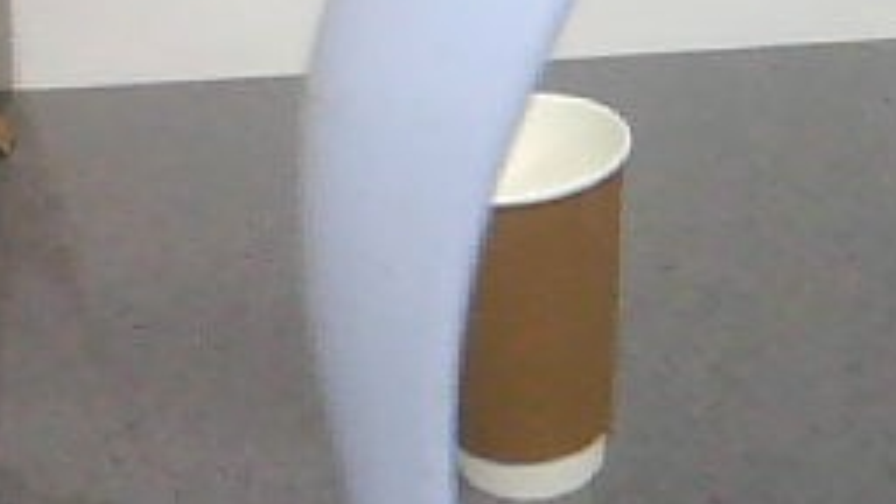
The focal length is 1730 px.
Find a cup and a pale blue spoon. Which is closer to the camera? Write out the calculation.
Cup: at (540, 302), depth ≈ 59.1 cm
Pale blue spoon: at (460, 106), depth ≈ 9.9 cm
Comparison: 9.9 < 59.1
Closer: pale blue spoon
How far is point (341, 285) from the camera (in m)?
0.105
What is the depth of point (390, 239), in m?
0.102
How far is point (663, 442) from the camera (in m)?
0.667
